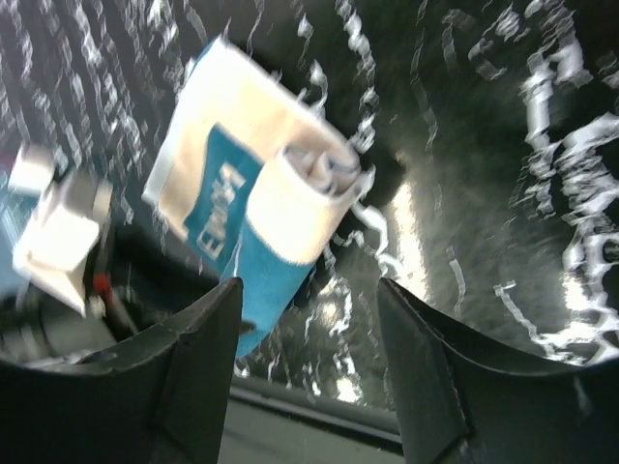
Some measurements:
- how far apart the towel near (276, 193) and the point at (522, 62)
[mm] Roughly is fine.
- Estimated: 158 mm.
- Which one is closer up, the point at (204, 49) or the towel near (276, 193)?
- It's the towel near (276, 193).
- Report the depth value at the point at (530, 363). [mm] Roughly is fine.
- Roughly 66 mm from the viewpoint.
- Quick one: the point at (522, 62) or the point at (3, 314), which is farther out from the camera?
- The point at (3, 314), by depth.
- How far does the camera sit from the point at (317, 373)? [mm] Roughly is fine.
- 364 mm or so.
